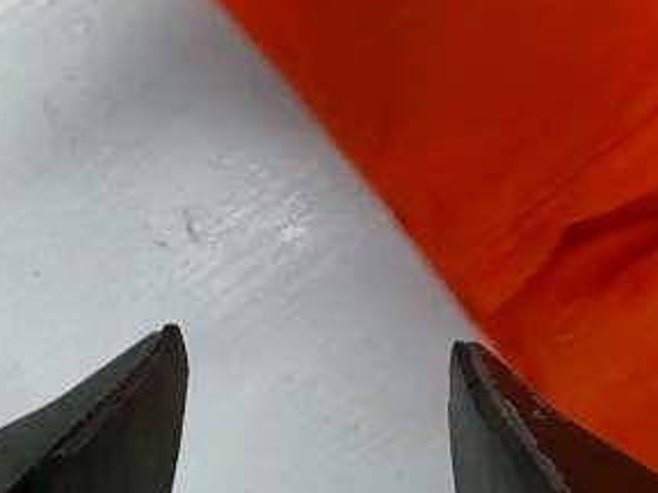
the spot at pixel (602, 459) range from camera:
93 mm.
depth of the spot at pixel (364, 288):
218 mm.
the spot at pixel (348, 382) depth from viewpoint:
229 mm.
distance the spot at pixel (327, 286) to the spot at pixel (65, 270):
62 mm.
the spot at pixel (348, 382) to the spot at pixel (113, 158) straight line:
81 mm.
3D distance between the spot at pixel (602, 459) and the spot at pixel (364, 288):
127 mm.
